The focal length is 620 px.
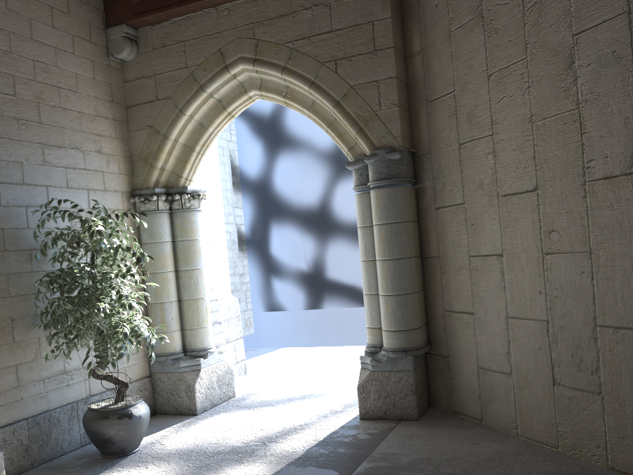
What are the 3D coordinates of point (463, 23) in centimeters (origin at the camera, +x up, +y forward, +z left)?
(124, 370, -85)

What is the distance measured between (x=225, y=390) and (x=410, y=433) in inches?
72.3

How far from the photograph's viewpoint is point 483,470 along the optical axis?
3.01 metres

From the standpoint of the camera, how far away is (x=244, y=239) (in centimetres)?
658

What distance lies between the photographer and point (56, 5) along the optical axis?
4277mm

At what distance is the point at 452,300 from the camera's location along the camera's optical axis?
3.97 meters

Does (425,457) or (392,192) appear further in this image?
(392,192)

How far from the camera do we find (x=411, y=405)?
3.97 meters

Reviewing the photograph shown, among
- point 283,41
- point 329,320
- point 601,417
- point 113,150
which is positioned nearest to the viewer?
point 601,417

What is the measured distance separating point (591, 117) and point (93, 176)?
323 cm

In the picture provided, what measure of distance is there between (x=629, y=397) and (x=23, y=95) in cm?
379

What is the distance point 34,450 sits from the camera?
367cm

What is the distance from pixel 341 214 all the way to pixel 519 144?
2.96 meters

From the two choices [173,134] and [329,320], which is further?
[329,320]

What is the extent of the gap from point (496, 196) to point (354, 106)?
1157mm

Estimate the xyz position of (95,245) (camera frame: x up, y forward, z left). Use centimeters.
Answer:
(-5, 363, 129)

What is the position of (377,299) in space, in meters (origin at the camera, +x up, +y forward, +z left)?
(-0.42, 4.22, -0.42)

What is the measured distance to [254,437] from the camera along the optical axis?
12.8ft

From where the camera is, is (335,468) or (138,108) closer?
(335,468)

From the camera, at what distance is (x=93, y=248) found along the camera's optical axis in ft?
11.8

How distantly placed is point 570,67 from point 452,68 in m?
0.95

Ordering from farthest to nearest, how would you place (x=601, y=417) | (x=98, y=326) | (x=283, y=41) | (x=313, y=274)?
(x=313, y=274) → (x=283, y=41) → (x=98, y=326) → (x=601, y=417)

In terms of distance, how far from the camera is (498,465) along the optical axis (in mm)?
3055
